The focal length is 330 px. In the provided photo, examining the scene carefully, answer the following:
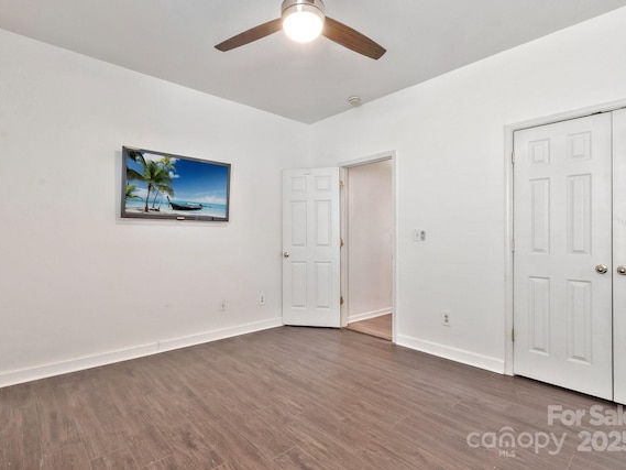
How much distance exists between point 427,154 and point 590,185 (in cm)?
140

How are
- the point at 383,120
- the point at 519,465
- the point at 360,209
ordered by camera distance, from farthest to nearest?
the point at 360,209 → the point at 383,120 → the point at 519,465

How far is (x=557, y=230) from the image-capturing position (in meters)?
2.65

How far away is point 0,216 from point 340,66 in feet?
10.4

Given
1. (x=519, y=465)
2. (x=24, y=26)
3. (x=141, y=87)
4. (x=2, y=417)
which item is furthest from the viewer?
(x=141, y=87)

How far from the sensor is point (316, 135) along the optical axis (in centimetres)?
475

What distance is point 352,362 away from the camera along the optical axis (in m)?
3.13

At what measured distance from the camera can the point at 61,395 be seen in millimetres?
2440

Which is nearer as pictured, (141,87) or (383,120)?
(141,87)

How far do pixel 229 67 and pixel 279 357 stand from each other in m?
2.86

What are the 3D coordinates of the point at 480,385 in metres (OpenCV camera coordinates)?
(1.33, 1.20, 2.65)

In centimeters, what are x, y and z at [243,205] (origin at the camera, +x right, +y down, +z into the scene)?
(-87, -37, 410)

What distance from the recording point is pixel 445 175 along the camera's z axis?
10.9 ft

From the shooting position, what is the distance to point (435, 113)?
3409 mm

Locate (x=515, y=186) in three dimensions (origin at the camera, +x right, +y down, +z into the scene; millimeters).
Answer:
(1746, -418, 2868)

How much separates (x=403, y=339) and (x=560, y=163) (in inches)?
86.9

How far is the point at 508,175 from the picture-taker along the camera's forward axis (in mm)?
2883

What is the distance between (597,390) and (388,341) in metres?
1.80

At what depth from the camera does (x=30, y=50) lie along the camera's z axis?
272 cm

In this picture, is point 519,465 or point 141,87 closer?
point 519,465

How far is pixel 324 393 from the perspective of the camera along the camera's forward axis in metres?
2.50

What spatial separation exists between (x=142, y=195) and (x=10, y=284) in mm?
1250

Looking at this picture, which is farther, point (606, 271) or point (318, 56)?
point (318, 56)
